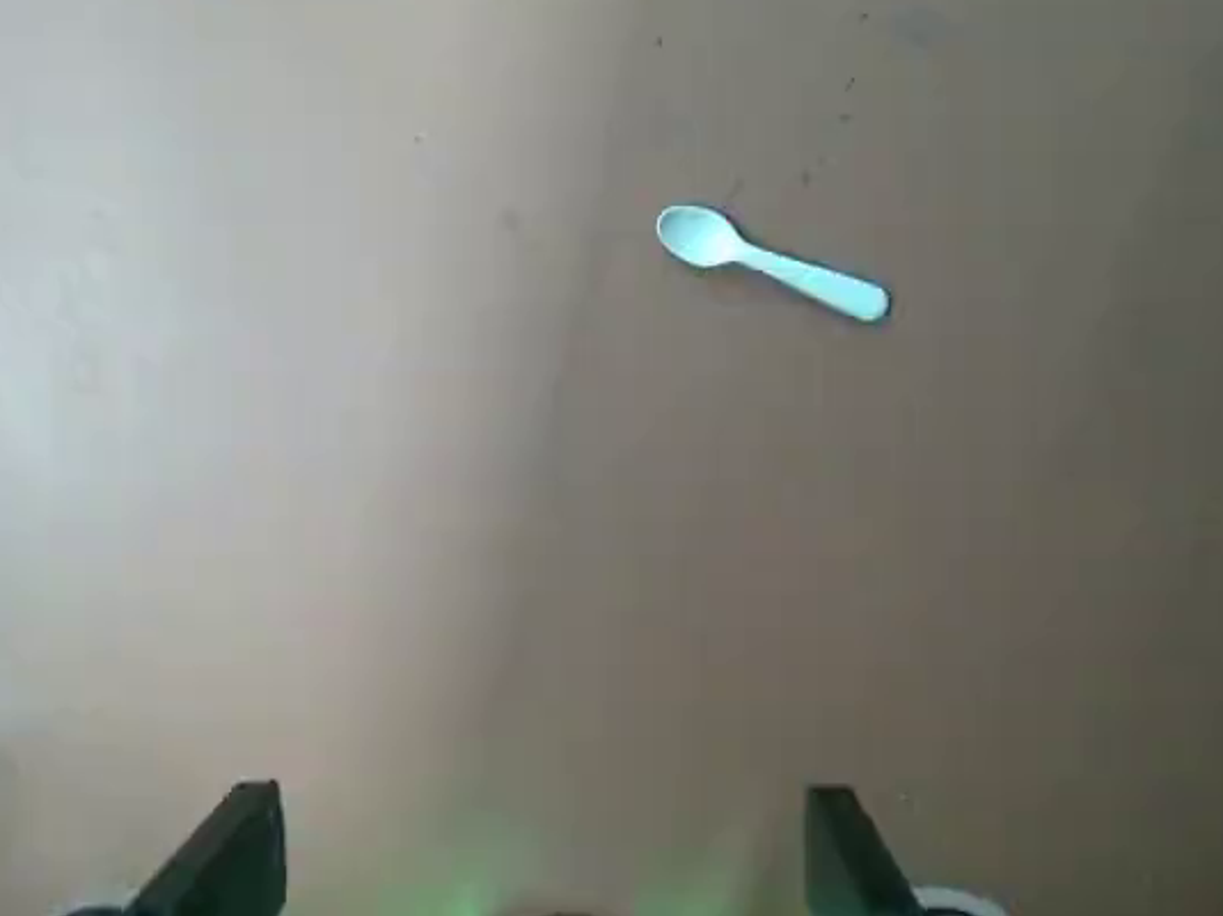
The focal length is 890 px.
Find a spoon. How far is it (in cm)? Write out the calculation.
Position in the image: (770, 266)
Edge pixels: (655, 222), (890, 300)
Span in the image = √((890 − 655)² + (300 − 222)²) = 248 px
Actual span ≈ 16.0 cm
Distance = focal length × actual span ÷ span in the image = 890 × 16.0 ÷ 248 = 57.4 cm
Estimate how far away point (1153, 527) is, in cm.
62.3
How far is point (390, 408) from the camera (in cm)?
57.4
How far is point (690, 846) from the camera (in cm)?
67.7
